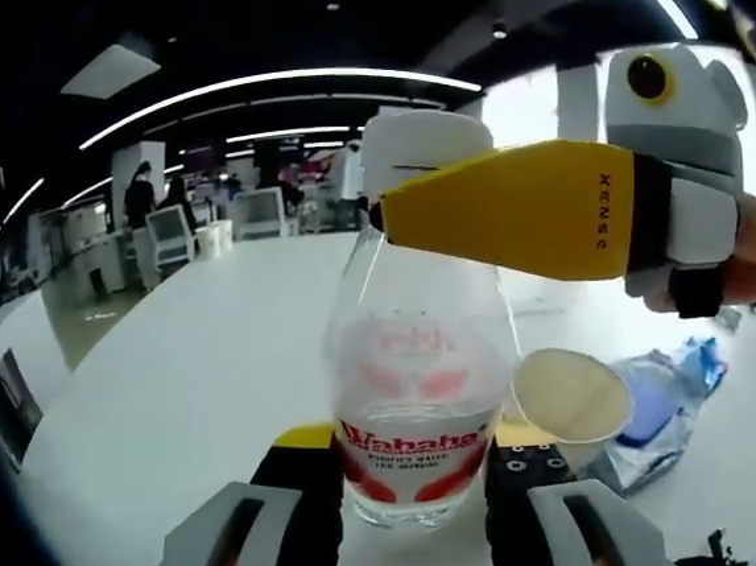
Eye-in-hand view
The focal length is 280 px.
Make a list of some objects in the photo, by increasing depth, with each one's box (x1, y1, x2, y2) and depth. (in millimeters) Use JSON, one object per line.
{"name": "paper cup", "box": [197, 226, 220, 260], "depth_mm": 569}
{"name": "paper cup", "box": [214, 219, 234, 252], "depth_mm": 647}
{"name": "white office chair", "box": [231, 187, 297, 240], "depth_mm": 2008}

